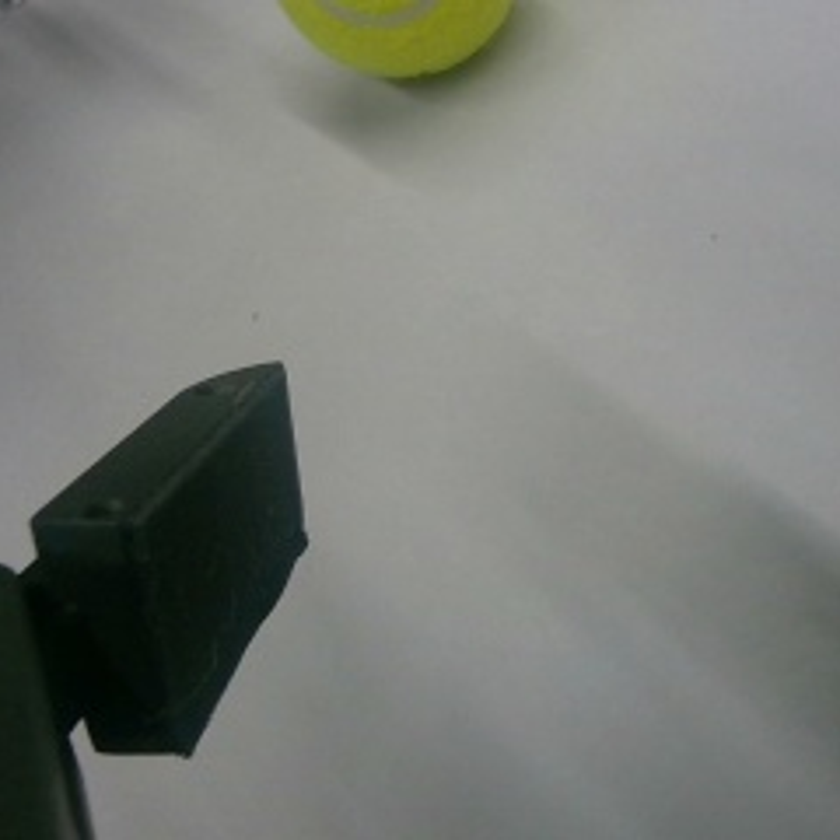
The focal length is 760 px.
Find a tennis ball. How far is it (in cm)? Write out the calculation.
Pixel: (397, 40)
Edges: (306, 38), (491, 38)
Apparent size = 491 - 306 = 185 px
True size: about 4.5 cm
Depth = focal length * true size / apparent size = 760 * 4.5 / 185 = 18.5 cm
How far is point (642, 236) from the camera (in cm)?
16.8
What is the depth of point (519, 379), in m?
0.160
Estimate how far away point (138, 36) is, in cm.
27.0
